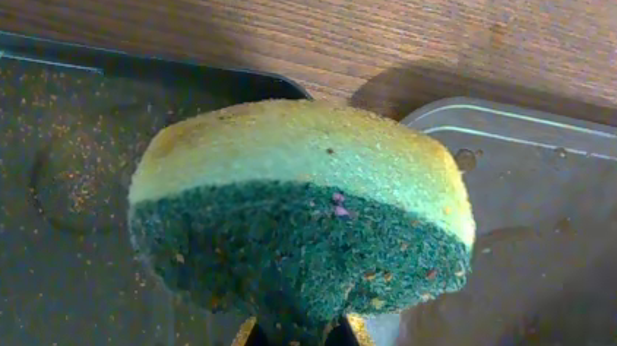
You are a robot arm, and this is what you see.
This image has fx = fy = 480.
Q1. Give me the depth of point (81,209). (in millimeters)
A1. The depth is 207 millimeters.

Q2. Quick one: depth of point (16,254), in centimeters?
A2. Estimated at 20.4 centimeters.

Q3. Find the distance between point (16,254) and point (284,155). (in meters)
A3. Roughly 0.184 meters.

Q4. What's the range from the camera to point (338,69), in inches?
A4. Estimated at 8.9 inches.

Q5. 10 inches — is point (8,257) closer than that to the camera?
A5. yes

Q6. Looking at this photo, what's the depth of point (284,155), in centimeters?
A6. I'd estimate 7.3 centimeters.

